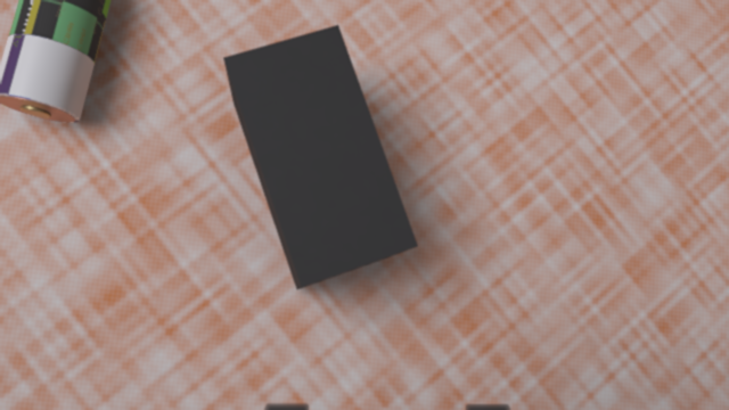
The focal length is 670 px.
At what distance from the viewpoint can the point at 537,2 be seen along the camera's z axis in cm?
25.5

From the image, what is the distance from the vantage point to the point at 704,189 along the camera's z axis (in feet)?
0.831

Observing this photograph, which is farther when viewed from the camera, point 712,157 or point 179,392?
point 712,157

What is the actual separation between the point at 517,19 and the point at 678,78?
0.220 feet

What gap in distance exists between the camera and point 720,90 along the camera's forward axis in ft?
0.854

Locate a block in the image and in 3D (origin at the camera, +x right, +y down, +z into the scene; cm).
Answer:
[318, 156], at (-1.3, -1.4, 18.9)

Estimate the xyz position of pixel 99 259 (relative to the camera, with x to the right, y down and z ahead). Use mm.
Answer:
(-88, 18, 222)

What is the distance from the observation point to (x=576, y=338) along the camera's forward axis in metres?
0.239

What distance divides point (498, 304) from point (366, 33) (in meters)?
0.109

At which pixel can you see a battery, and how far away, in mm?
(51, 57), 204 mm

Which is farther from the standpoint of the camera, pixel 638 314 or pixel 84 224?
pixel 638 314

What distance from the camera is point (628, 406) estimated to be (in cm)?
23.8

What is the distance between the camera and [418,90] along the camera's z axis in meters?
0.244

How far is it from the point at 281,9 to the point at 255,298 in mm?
104

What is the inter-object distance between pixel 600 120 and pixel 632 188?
28 mm

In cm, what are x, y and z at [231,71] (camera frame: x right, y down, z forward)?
(-3.8, -3.8, 19.0)

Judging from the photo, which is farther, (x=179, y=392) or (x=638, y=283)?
(x=638, y=283)

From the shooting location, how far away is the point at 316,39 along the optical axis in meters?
0.194

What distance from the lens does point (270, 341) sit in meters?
0.225
